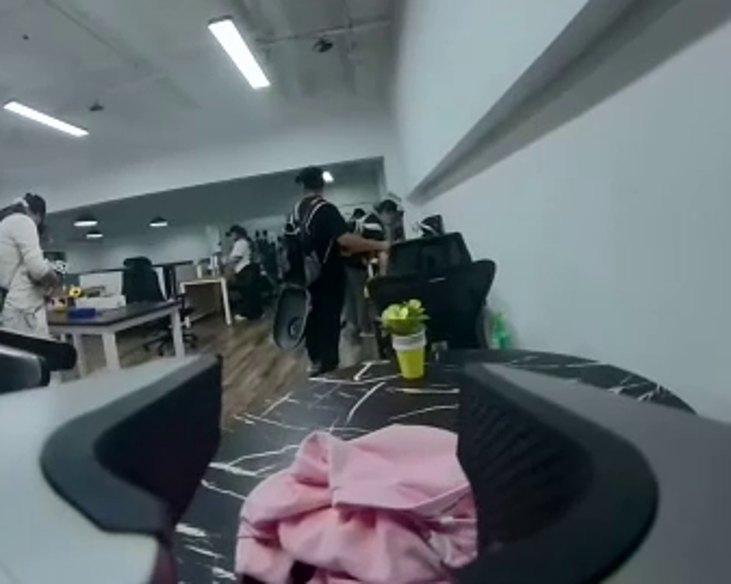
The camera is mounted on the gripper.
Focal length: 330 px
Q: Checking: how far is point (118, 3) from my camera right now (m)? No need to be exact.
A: 1.7
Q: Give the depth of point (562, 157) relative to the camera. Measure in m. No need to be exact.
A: 1.0
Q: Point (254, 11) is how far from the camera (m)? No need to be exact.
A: 2.2
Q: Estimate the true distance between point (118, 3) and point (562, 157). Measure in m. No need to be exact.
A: 3.6
